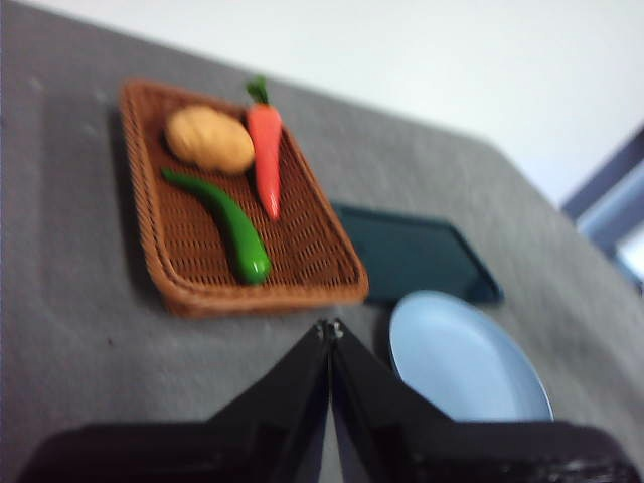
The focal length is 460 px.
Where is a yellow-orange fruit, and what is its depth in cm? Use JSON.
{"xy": [209, 139], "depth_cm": 46.7}
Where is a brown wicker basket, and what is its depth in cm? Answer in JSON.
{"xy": [156, 256], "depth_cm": 32.2}
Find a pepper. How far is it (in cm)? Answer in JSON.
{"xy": [223, 221], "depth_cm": 43.0}
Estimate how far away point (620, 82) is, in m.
1.19
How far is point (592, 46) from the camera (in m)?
1.06
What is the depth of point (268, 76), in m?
0.79
